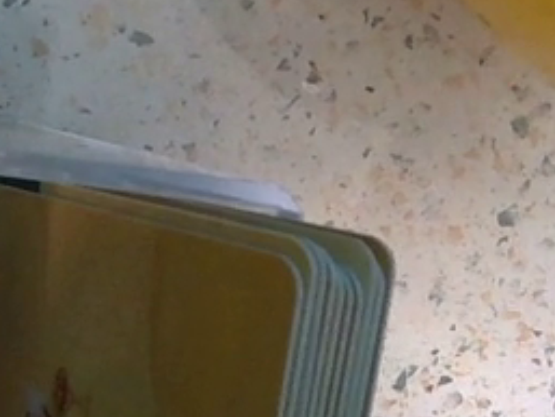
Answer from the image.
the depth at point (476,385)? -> 172 mm
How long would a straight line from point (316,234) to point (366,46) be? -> 86 mm
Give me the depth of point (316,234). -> 74 mm
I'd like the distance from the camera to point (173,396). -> 78 mm
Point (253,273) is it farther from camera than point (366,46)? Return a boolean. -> false
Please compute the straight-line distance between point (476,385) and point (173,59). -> 88 mm
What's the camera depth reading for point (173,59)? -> 141 mm
